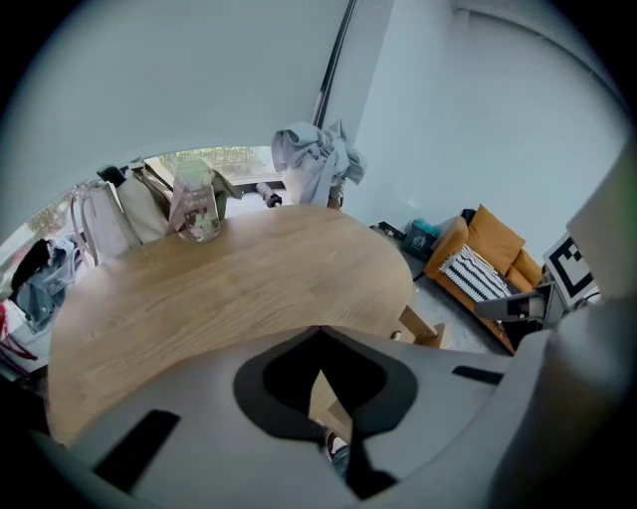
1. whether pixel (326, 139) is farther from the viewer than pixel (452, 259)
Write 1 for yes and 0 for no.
0
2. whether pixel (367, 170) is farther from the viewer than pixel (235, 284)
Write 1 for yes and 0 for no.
1
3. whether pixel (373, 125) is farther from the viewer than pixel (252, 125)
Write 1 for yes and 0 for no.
1
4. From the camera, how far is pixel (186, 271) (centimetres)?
About 24.9 cm.
